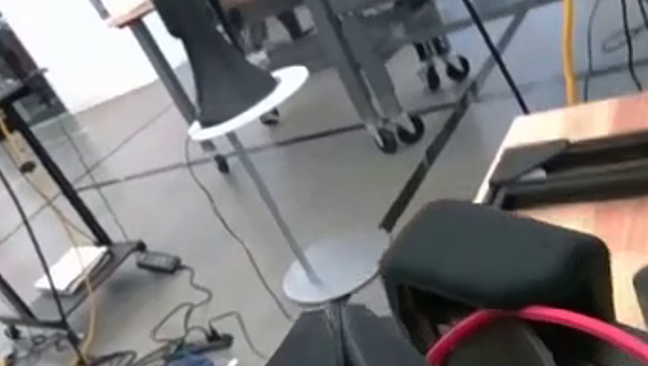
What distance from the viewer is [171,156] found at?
154.10 inches

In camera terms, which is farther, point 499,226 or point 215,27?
point 215,27

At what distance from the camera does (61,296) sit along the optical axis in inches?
97.43

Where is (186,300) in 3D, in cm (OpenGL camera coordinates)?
(-52.8, -45.0, -229.0)

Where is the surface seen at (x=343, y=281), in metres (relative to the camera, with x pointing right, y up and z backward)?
(0.059, -0.310, -1.915)

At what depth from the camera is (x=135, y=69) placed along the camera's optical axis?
575.0 centimetres

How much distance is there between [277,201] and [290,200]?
75mm

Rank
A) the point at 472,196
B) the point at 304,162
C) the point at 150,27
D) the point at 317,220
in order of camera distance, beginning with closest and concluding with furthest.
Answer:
the point at 472,196
the point at 317,220
the point at 304,162
the point at 150,27

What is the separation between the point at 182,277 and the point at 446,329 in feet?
8.02

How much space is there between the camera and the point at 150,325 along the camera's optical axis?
2250mm

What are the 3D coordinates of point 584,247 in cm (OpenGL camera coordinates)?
(4.6, -1.2, -11.2)

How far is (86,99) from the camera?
18.665ft

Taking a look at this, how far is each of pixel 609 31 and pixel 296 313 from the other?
1597 millimetres

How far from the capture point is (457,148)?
7.834 ft

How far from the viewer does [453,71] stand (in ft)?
9.57

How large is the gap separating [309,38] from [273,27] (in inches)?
22.24

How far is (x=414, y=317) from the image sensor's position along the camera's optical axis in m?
0.14

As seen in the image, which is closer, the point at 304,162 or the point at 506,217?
the point at 506,217

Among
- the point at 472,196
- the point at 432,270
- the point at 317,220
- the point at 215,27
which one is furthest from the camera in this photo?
the point at 317,220

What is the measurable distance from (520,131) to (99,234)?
2418mm

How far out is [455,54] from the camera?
9.679ft

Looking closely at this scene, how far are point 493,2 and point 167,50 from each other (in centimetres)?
186.4
